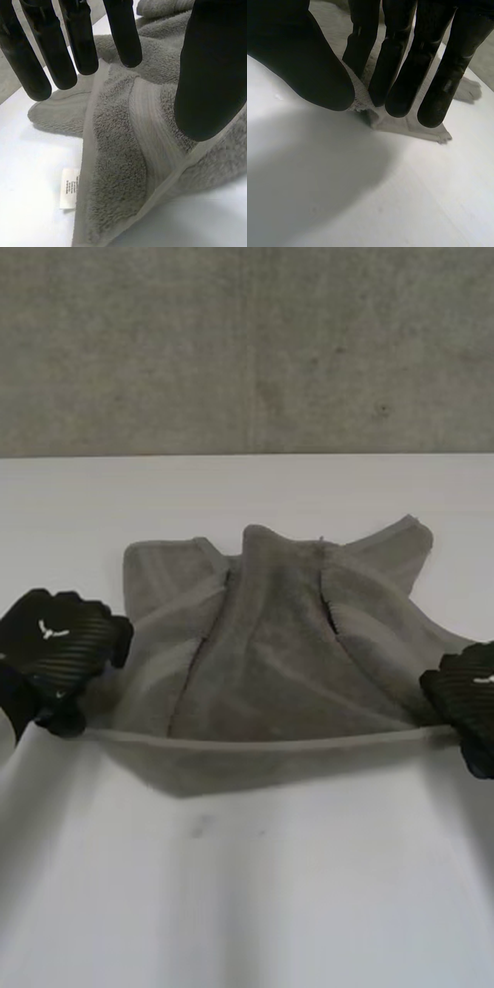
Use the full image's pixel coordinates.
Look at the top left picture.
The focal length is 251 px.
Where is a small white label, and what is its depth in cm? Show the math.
Position in the image: (70, 188)
Opposite edges: (66, 209), (71, 168)
Size in pixels = √((71 - 66)² + (209 - 168)²) = 41 px
Physical size ≈ 6.4 cm
Depth = focal length · physical size / size in pixels = 251 · 6.4 / 41 = 39.2 cm
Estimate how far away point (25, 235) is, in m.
0.350
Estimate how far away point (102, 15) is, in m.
0.769
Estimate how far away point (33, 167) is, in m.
0.431
